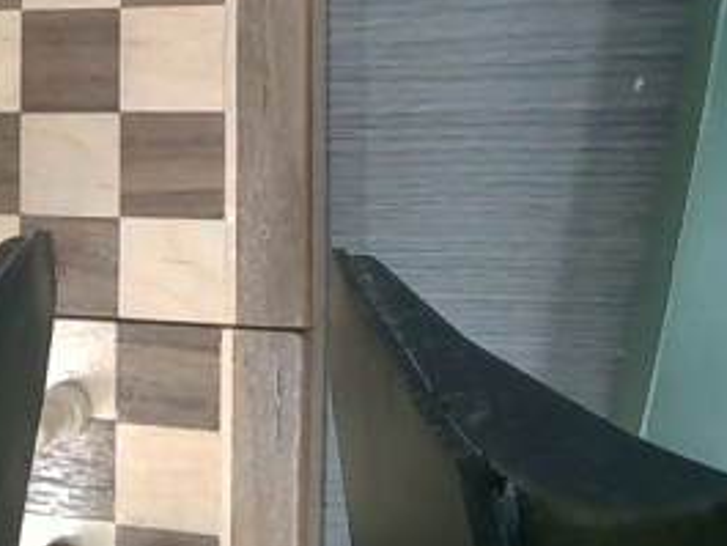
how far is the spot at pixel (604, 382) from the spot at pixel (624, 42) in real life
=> I'd say 0.092 m.
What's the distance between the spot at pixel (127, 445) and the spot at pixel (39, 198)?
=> 0.074 m
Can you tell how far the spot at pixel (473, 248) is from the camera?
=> Roughly 0.309 m.
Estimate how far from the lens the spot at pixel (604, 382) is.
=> Looks like 0.309 m.
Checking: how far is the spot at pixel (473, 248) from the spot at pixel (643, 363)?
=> Straight line: 0.061 m.
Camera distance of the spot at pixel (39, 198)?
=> 0.298 m from the camera.
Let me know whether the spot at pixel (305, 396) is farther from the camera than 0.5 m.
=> No.
